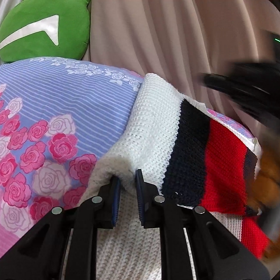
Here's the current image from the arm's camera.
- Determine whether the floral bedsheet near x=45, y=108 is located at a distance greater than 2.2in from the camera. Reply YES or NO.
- YES
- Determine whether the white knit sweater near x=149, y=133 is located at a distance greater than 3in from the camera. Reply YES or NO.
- YES
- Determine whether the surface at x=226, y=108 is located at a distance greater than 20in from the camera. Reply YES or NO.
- NO
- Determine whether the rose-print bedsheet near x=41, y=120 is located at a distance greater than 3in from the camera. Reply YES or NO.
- YES
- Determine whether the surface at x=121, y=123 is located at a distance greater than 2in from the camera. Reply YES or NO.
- YES
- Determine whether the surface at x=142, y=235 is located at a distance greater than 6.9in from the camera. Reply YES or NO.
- NO
